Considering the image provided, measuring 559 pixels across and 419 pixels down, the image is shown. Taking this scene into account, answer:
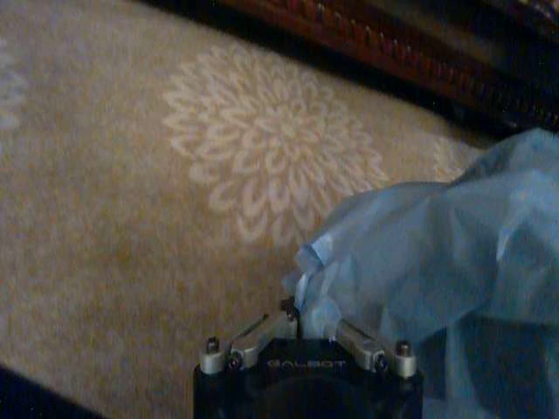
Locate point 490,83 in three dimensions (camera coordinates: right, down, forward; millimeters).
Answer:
(567, -268, 776)

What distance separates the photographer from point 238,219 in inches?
15.81

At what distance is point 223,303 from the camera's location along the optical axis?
332 mm

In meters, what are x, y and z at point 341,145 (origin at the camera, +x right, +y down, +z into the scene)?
(0.123, -0.108, 0.602)

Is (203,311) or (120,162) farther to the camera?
(120,162)

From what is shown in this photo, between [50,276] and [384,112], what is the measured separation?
0.74 m

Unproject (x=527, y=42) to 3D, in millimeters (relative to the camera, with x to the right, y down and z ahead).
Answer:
(623, -328, 723)

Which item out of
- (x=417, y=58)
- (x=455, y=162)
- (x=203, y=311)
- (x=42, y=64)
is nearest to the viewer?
(x=203, y=311)

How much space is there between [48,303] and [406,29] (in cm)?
73.7

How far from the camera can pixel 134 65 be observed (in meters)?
0.48

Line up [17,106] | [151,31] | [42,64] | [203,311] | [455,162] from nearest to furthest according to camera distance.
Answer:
[203,311] → [17,106] → [42,64] → [151,31] → [455,162]

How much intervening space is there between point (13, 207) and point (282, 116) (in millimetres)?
418

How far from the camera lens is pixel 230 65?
59.6 centimetres

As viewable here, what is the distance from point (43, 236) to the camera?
0.968ft

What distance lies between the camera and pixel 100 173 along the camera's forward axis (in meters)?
0.36

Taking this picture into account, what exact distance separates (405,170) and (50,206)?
2.085 ft

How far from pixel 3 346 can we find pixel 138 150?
0.22 m

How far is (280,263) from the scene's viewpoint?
1.282 ft

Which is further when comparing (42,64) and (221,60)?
(221,60)

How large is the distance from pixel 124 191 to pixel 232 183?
145mm

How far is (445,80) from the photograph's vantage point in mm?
737

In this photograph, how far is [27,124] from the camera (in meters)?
0.35

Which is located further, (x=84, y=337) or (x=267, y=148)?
(x=267, y=148)
